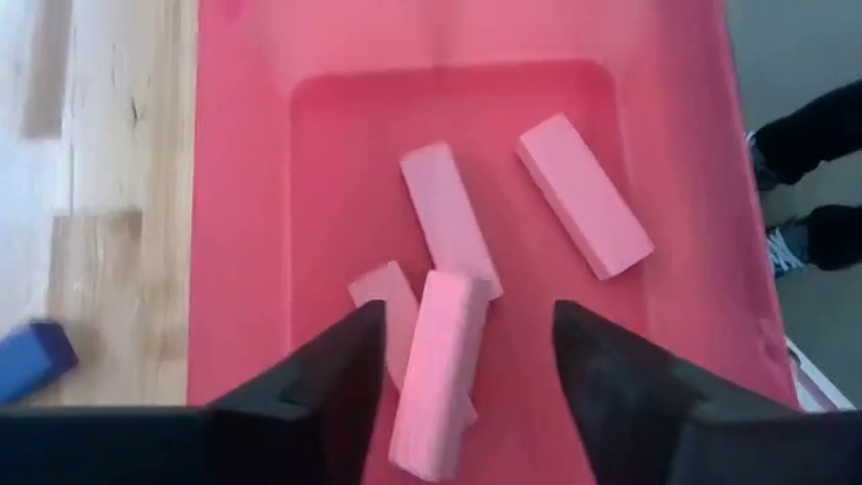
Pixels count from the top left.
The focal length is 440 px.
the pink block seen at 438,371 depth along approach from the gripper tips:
0.053 m.
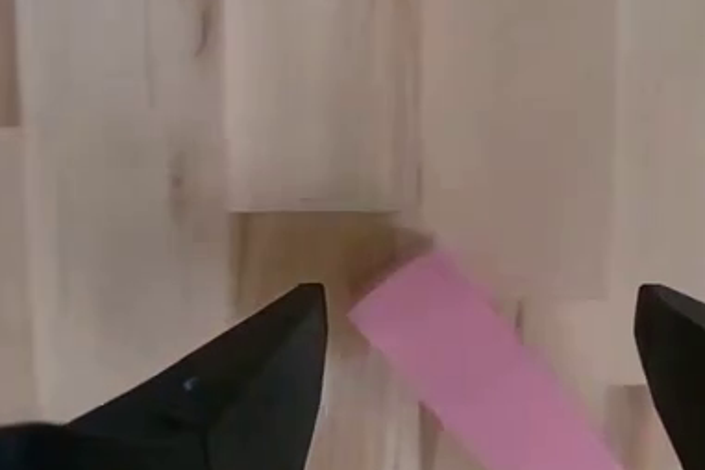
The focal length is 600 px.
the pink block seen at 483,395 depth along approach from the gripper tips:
0.017 m.
